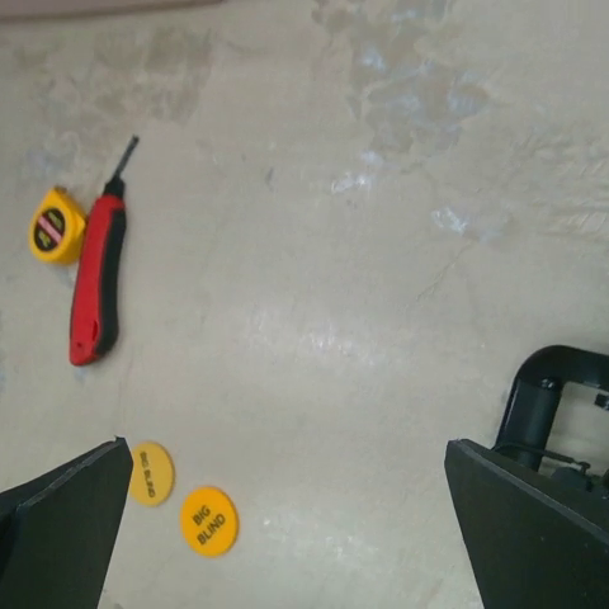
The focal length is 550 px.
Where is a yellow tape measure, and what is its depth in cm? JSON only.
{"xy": [56, 227], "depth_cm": 47.5}
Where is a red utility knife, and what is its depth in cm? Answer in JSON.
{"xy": [94, 310], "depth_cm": 44.6}
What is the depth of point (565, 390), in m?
0.31
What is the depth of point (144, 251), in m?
0.46
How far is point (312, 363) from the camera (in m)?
0.38
